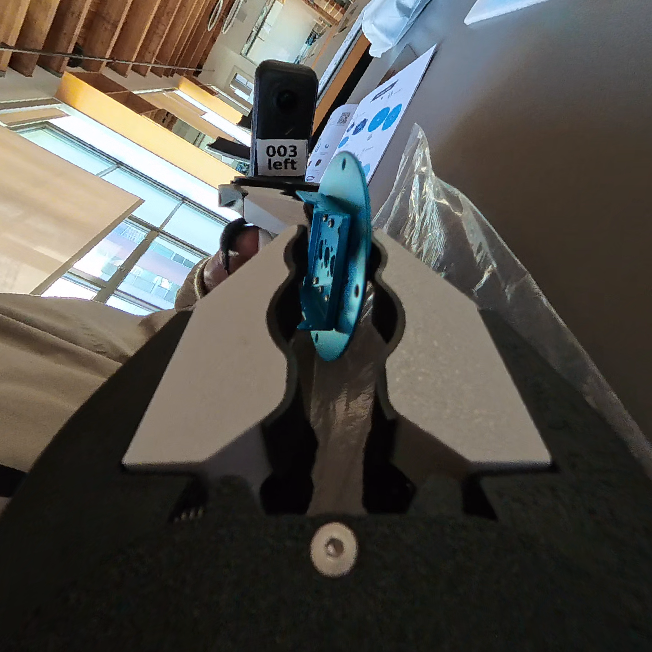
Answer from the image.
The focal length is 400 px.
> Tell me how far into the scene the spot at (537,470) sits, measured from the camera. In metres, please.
The spot at (537,470) sits about 0.065 m away.
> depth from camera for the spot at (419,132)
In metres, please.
Maybe 0.288 m.
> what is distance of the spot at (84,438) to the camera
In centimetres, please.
7.2 cm, roughly.
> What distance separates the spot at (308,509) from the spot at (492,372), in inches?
The distance is about 7.7 in.
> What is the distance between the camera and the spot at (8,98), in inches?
138.4 in or so.
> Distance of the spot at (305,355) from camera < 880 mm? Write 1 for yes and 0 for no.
1
